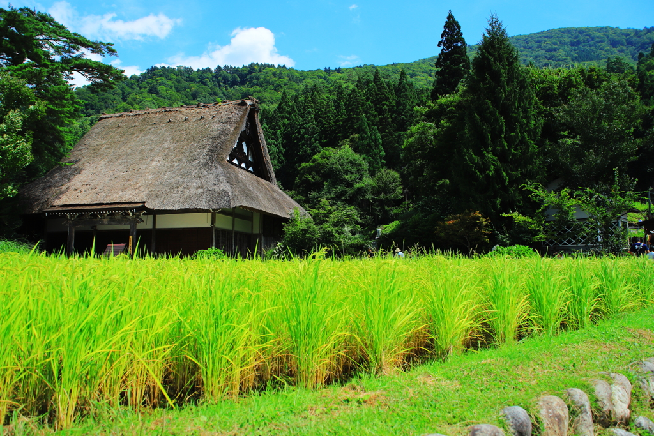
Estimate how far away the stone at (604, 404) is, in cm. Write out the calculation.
Endpoints: (599, 379), (606, 427)
Physical span ≈ 30.6 cm
Apparent span = √((606 - 599)² + (427 - 379)²) = 49 px
Focal length ≈ 380 px
Distance = focal length × physical span / apparent span = 380 × 30.6 / 49 = 237.3 cm
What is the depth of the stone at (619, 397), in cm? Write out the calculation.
Endpoints: (620, 374), (622, 422)
Physical span ≈ 32.3 cm
Apparent span = √((622 - 620)² + (422 - 374)²) = 48 px
Distance = focal length × physical span / apparent span = 380 × 32.3 / 48 = 255.7 cm
